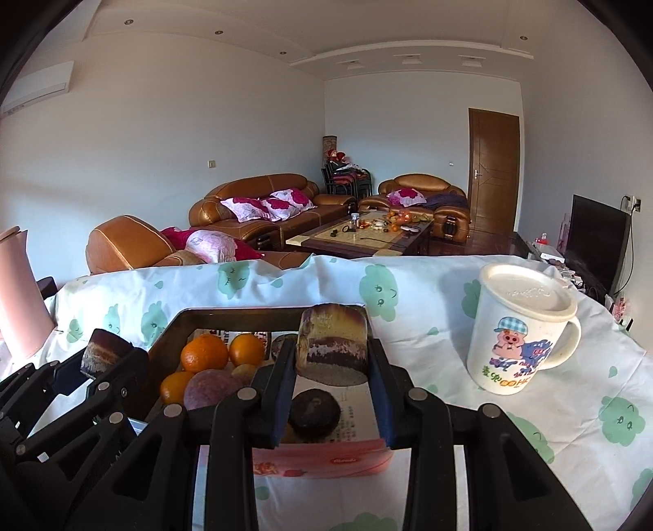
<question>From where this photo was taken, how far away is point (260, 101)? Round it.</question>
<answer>Around 275 cm.</answer>
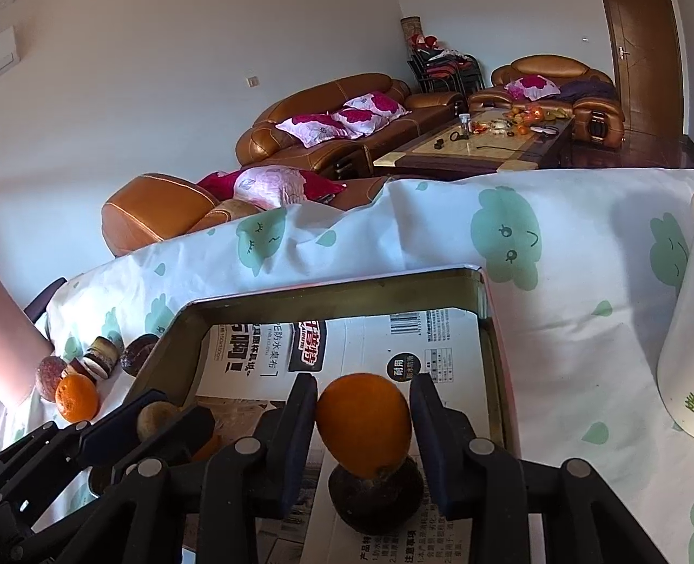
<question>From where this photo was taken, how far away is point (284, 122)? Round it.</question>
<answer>Around 231 cm.</answer>
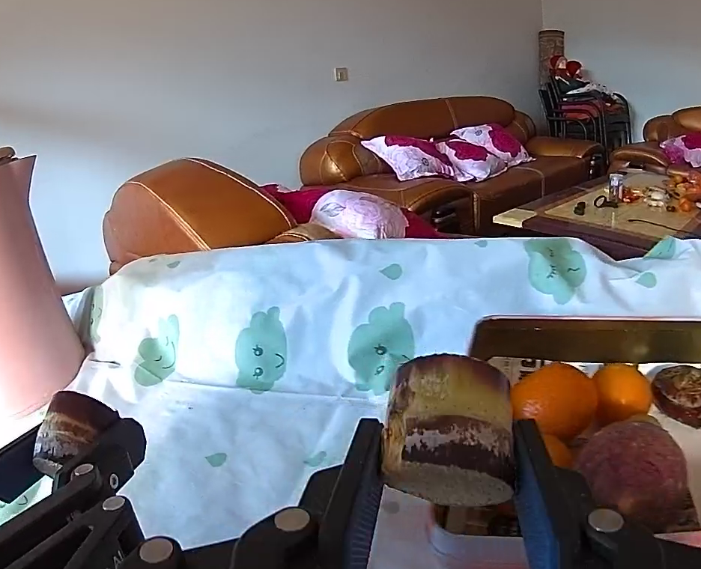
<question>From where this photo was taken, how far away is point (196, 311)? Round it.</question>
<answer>Around 36 cm.</answer>
